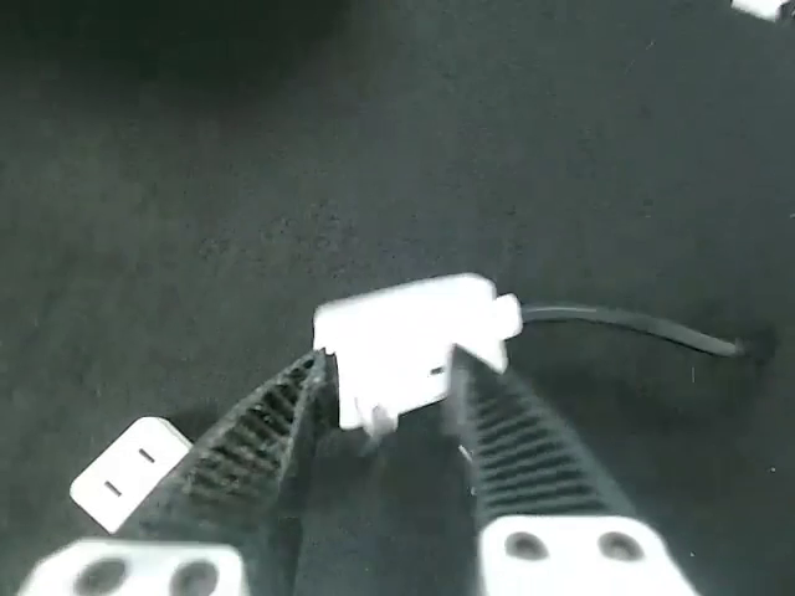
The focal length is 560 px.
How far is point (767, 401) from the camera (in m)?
0.204
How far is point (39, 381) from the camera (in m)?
0.186
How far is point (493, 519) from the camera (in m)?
0.083
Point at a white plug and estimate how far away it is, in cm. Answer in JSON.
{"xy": [409, 327], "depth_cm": 13.3}
